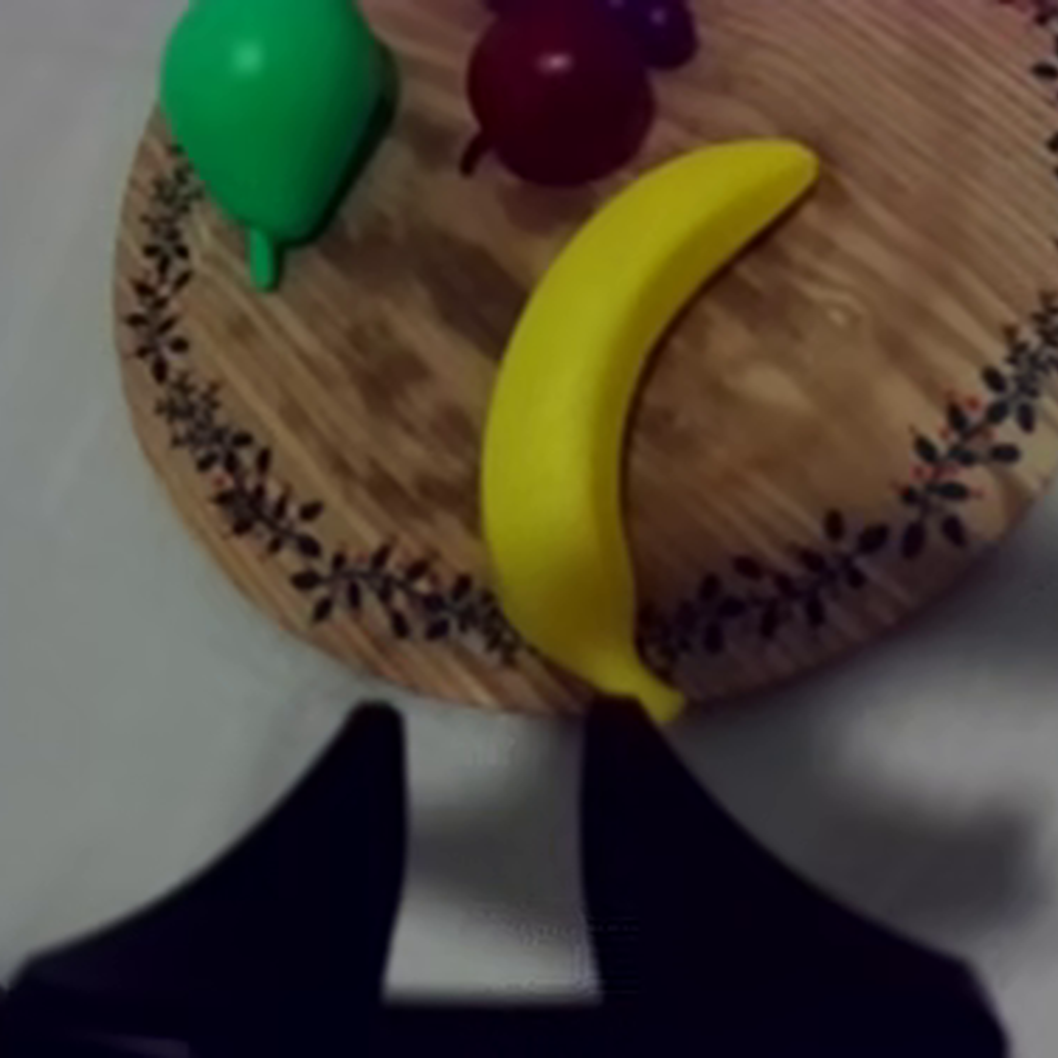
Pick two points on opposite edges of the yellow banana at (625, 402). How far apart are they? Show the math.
Actual size ~ 12.5 cm
Edges: (559, 663), (688, 156)
Size in pixels = sqrt((688 - 559)**2 + (663 - 156)**2) = 523 px
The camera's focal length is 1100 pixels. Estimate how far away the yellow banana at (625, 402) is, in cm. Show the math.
Depth = focal length * actual size / size in pixels = 1100 * 12.5 / 523 = 26.3 cm
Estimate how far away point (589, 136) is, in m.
0.274
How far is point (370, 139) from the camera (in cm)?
31.7
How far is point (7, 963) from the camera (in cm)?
30.6
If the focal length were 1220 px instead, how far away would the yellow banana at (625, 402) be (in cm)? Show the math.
Depth = focal length * actual size / size in pixels = 1220 * 12.5 / 523 = 29.2 cm
